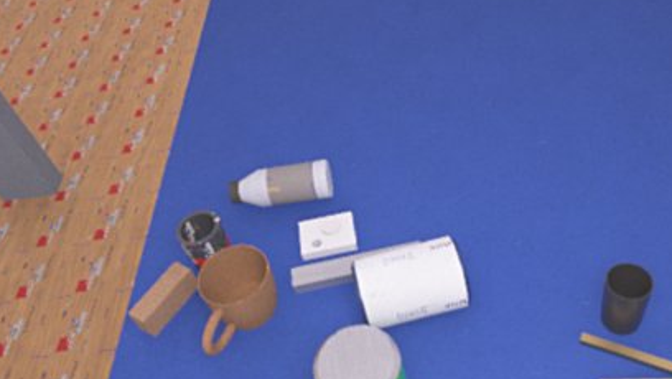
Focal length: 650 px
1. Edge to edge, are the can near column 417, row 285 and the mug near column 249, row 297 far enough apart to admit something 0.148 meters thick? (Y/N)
N
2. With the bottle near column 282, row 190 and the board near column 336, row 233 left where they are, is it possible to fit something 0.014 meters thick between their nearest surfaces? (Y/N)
Y
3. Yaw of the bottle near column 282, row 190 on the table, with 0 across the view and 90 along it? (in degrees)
Around 1 degree
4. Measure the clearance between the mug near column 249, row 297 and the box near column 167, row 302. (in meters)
Around 0.036 meters
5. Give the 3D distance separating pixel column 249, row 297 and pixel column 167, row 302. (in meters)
Around 0.121 meters
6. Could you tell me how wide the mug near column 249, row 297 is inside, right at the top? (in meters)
Around 0.076 meters
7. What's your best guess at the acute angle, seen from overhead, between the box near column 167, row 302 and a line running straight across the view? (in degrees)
Around 56 degrees
